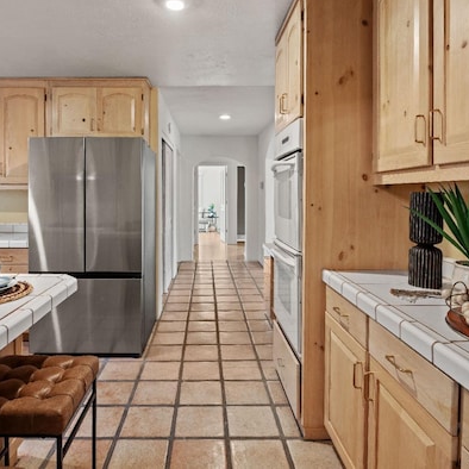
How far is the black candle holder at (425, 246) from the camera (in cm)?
173.1
